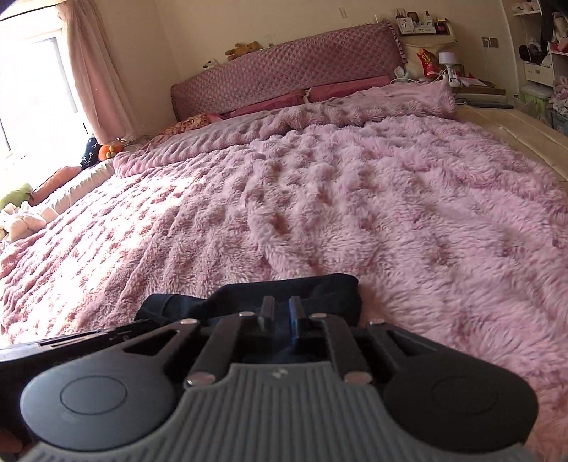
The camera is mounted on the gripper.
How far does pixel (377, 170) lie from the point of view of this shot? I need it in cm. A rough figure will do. About 39 centimeters.
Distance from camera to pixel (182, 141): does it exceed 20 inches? Yes.
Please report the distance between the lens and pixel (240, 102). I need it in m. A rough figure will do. About 1.92 meters.
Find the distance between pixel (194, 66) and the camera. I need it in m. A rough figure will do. About 2.07 meters.
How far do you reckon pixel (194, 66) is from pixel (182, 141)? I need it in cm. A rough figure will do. About 160 centimeters.
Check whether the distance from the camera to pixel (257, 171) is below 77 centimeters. Yes.
